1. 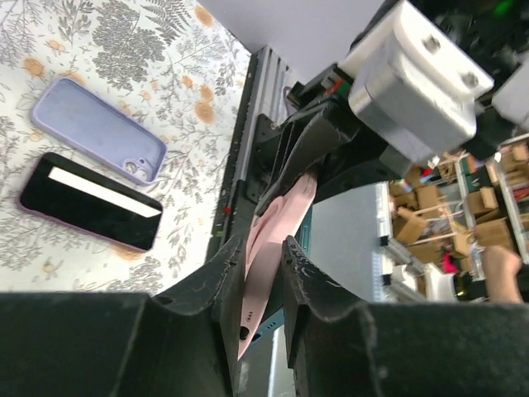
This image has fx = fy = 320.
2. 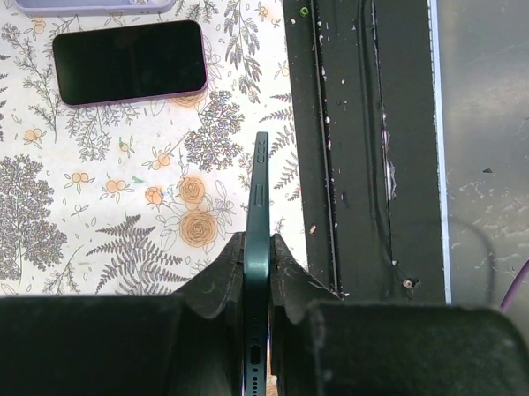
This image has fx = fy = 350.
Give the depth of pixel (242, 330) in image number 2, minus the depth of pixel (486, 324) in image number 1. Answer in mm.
71mm
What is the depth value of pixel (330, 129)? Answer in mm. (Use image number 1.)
170mm
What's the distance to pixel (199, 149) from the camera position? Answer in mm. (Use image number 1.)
511mm
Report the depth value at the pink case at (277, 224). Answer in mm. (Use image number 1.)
176mm
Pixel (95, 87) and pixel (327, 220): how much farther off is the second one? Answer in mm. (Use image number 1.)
310mm
